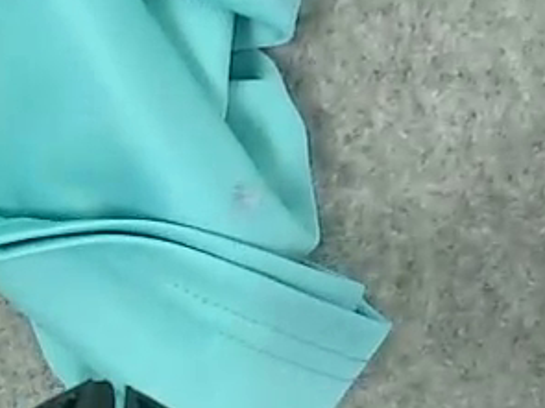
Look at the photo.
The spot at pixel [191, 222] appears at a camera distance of 21 cm.
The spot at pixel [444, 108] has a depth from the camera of 24 cm.
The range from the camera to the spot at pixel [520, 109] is 24 cm.
